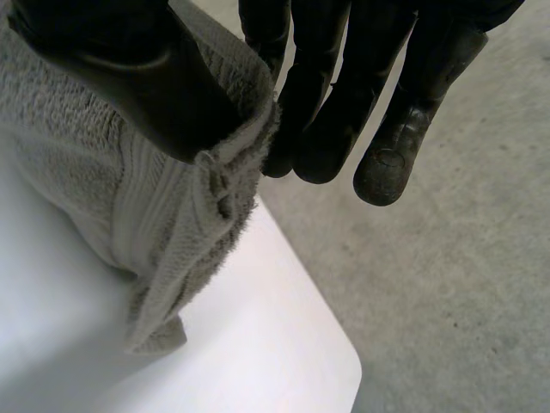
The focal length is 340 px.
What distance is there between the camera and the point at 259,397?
45.0 cm

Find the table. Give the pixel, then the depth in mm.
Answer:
[259,345], 505 mm

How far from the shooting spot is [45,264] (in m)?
0.33

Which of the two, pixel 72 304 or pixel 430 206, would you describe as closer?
pixel 72 304

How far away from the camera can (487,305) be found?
0.61 meters

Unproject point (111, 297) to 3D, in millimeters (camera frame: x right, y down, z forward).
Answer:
(-175, 102, 367)

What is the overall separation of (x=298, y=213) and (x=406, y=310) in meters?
0.29

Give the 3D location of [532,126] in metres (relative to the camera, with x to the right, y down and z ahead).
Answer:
(0.424, -0.125, 0.546)

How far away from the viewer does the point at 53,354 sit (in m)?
0.30

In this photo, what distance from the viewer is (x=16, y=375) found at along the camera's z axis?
0.27m

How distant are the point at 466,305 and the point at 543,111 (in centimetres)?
35.7

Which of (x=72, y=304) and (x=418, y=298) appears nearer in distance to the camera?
(x=72, y=304)

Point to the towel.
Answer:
(95, 190)

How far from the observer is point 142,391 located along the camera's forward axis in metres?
0.34

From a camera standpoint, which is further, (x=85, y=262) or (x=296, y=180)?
(x=296, y=180)

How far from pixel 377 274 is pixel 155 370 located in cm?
48.0

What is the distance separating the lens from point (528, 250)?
570 mm

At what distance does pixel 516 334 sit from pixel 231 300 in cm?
50.9

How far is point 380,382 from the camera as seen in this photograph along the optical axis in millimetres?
721
